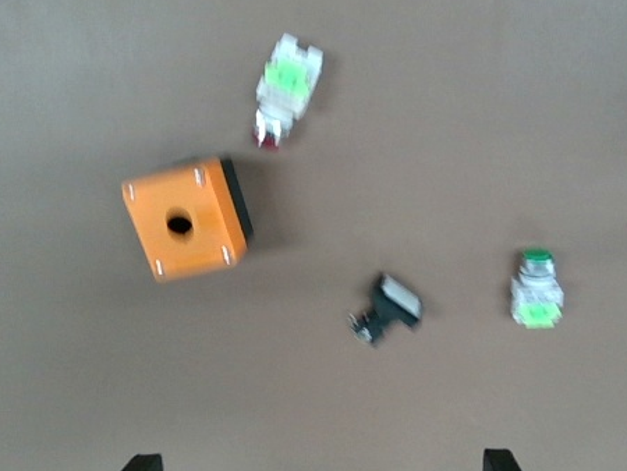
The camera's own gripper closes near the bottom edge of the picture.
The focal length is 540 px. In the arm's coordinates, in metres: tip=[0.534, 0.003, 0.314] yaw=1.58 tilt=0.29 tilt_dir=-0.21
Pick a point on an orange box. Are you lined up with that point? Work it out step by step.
Orange box: pixel (186, 216)
Going straight down, the gripper lands at: (371, 195)
Gap right in the image ≈ -0.142 m
Gap up in the image ≈ -0.001 m
Image right, in the arm's axes = (cos(yaw), sin(yaw)) = (cos(1.58), sin(1.58)) = (-0.009, 1.000)
Image up, in the arm's axes = (-sin(yaw), cos(yaw)) = (-1.000, -0.009)
Move = gap right · image right + gap up · image up = -0.142 · (-0.009, 1.000) + (-0.001) · (-1.000, -0.009) = (0.002, -0.142) m
Target = tip + move = (0.534, 0.003) + (0.002, -0.142) = (0.536, -0.139) m
Length of the move = √(0.002² + (-0.142)²) = 0.142 m
Lined up (within 0.02 m)? 0.142 ≥ 0.02, so no
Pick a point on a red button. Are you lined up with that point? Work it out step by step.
Red button: pixel (289, 84)
Going straight down, the gripper lands at: (371, 195)
Gap right in the image ≈ -0.060 m
Gap up in the image ≈ 0.095 m
Image right, in the arm's axes = (cos(yaw), sin(yaw)) = (cos(1.58), sin(1.58)) = (-0.009, 1.000)
Image up, in the arm's axes = (-sin(yaw), cos(yaw)) = (-1.000, -0.009)
Move = gap right · image right + gap up · image up = -0.060 · (-0.009, 1.000) + 0.095 · (-1.000, -0.009) = (-0.094, -0.061) m
Target = tip + move = (0.534, 0.003) + (-0.094, -0.061) = (0.440, -0.058) m
Length of the move = √((-0.094)² + (-0.061)²) = 0.112 m
Lined up (within 0.02 m)? 0.112 ≥ 0.02, so no
